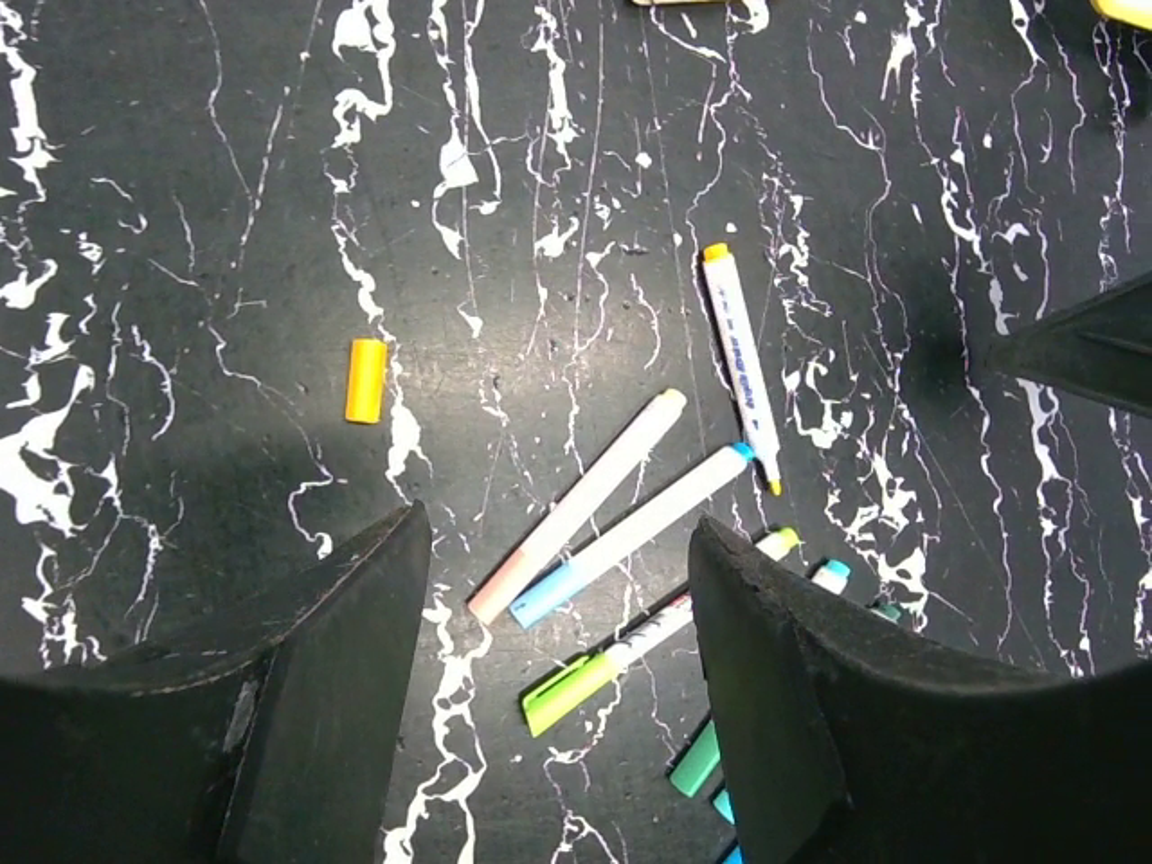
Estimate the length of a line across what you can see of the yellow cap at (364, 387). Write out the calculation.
Physical span: about 3.1 cm
Opposite edges: (362, 422), (369, 338)
Apparent span = sqrt((369 - 362)^2 + (422 - 338)^2) = 84 px
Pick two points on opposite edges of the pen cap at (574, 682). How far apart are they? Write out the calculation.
Physical span: about 4.1 cm
Opposite edges: (527, 719), (609, 657)
Apparent span = sqrt((609 - 527)^2 + (719 - 657)^2) = 103 px
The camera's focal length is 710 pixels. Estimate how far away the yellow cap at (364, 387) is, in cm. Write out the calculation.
Depth = focal length * physical span / apparent span = 710 * 3.1 / 84 = 26.2 cm
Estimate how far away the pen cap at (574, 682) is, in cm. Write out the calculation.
Depth = focal length * physical span / apparent span = 710 * 4.1 / 103 = 28.3 cm
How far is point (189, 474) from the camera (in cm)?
25.2
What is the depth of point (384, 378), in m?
0.270
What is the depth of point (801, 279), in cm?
32.1
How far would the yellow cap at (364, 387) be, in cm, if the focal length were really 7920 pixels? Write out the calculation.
Depth = focal length * physical span / apparent span = 7920 * 3.1 / 84 = 292.3 cm
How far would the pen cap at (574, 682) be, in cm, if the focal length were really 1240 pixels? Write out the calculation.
Depth = focal length * physical span / apparent span = 1240 * 4.1 / 103 = 49.4 cm
